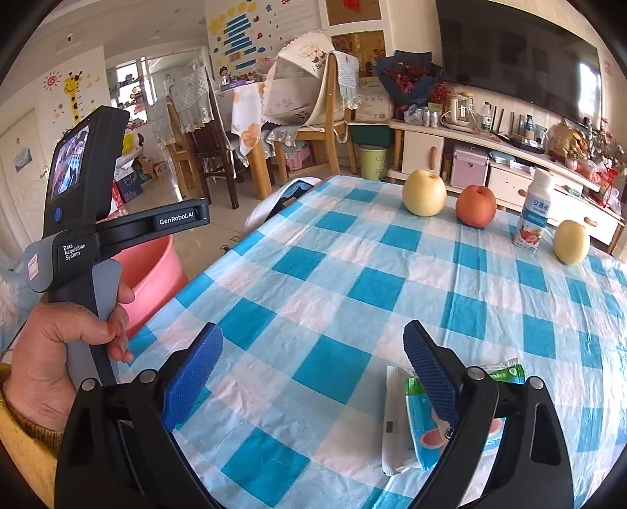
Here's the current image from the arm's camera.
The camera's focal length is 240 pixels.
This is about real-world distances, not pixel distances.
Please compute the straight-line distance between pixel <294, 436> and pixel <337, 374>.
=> I get 7.0 centimeters.
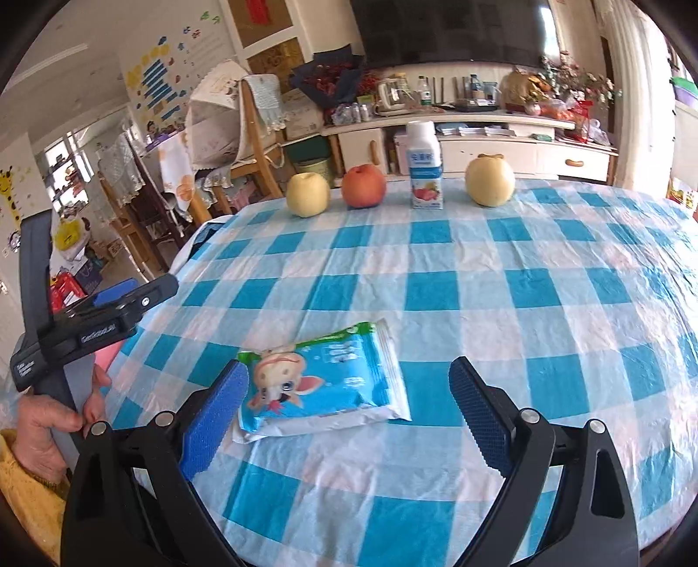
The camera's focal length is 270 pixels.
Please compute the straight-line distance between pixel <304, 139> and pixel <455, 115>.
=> I get 88.6 centimeters.
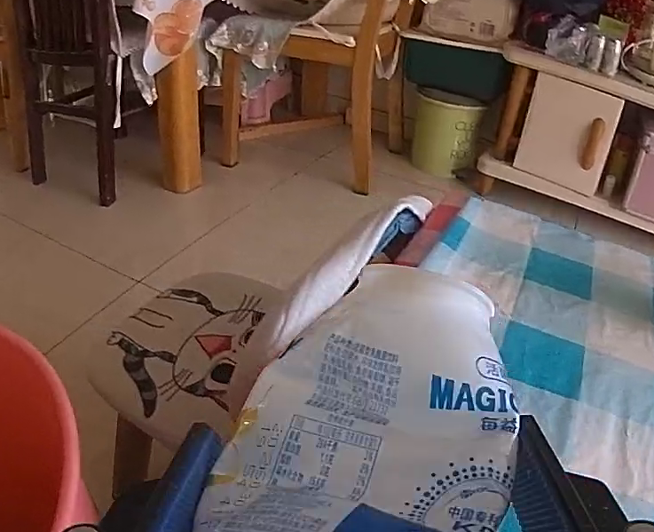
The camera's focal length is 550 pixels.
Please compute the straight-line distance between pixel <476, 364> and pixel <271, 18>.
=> I get 141.9 centimeters.
